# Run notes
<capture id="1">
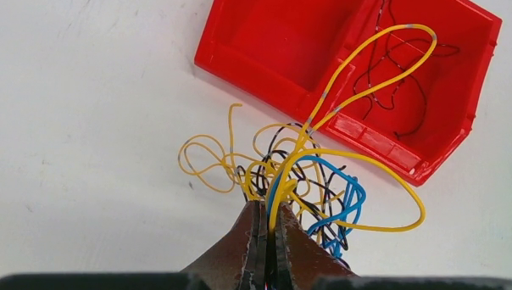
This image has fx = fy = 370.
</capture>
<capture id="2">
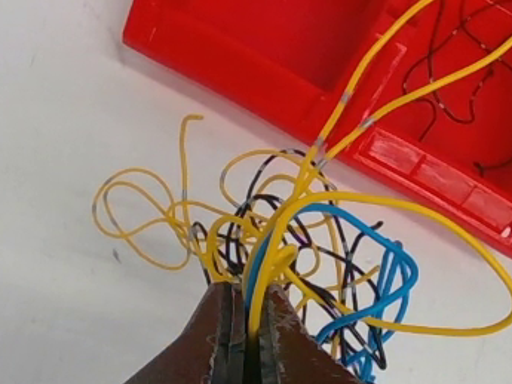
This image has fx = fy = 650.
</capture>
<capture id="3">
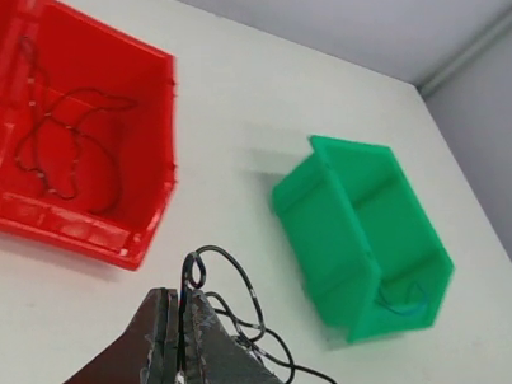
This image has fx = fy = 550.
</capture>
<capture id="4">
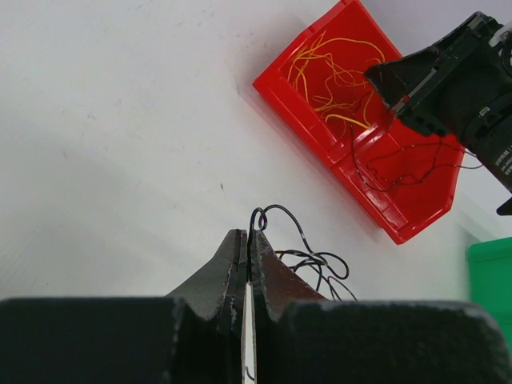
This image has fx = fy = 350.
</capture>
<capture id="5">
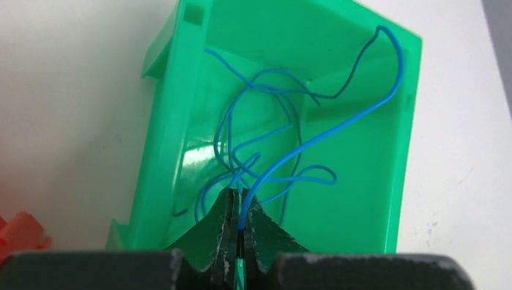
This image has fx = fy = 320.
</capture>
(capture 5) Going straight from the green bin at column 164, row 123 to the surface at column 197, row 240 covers 1.6 in.
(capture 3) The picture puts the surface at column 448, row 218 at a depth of 29.9 in.
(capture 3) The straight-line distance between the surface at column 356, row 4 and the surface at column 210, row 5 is 8.2 in.
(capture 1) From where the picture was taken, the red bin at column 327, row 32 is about 15.9 in away.
